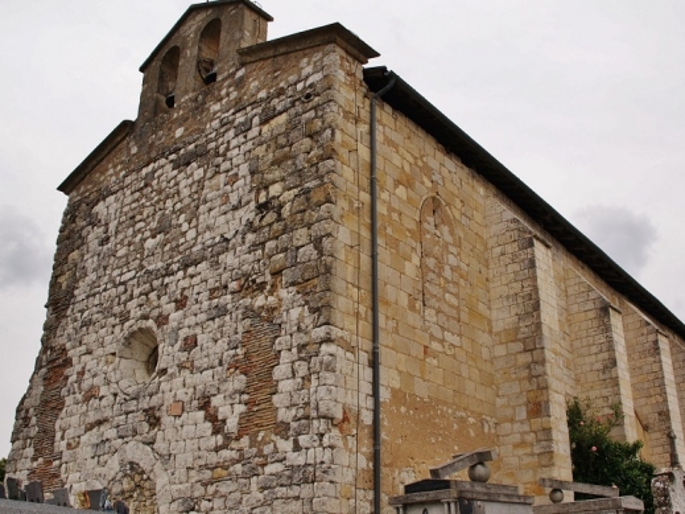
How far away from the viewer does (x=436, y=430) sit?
10.8m

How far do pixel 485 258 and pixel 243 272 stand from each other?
15.0 feet

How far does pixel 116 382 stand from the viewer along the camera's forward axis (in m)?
12.3

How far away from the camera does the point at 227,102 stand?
41.1 feet

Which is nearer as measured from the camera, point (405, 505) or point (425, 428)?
point (405, 505)

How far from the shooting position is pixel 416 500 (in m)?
8.12

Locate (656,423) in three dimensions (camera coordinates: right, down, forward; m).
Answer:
(6.86, 3.63, 17.32)

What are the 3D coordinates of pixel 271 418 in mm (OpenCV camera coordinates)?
(-867, 1961, 9764)

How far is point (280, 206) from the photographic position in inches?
425

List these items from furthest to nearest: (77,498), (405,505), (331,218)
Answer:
(77,498), (331,218), (405,505)

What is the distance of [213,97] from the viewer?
12893 mm

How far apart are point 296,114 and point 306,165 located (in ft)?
3.06

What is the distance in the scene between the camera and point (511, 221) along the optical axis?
13.5m

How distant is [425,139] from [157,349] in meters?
5.33

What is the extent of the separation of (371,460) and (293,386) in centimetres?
128

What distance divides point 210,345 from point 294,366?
1.71 meters

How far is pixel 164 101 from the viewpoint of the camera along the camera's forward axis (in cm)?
1432

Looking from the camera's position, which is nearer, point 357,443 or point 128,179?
point 357,443

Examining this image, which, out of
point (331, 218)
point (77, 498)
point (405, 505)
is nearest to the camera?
point (405, 505)

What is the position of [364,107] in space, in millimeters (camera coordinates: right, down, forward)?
(322, -2140, 11472)

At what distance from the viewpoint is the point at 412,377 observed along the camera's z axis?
1072cm

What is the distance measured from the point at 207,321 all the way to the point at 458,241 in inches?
170

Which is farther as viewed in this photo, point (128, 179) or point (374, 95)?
point (128, 179)
